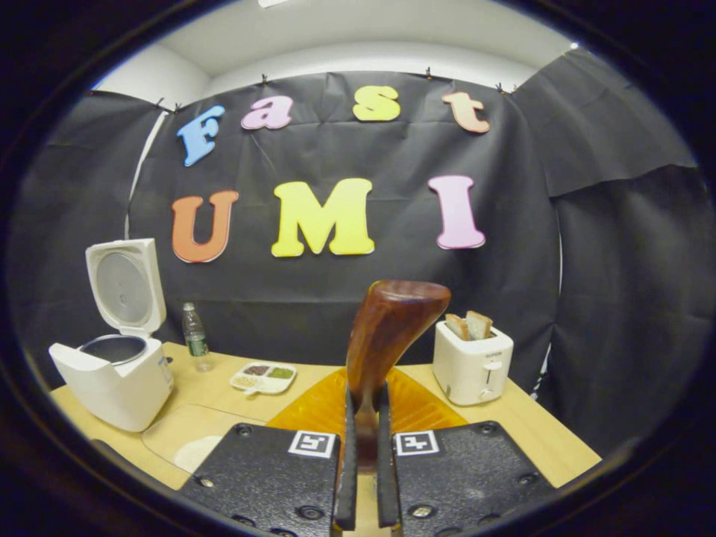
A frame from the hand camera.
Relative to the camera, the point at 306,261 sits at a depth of 77 centimetres.
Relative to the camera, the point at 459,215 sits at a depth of 73 centimetres.
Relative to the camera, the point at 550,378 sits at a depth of 63 centimetres.
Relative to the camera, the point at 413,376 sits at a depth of 55 centimetres.
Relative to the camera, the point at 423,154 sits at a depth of 76 centimetres.
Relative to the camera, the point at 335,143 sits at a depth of 78 centimetres.
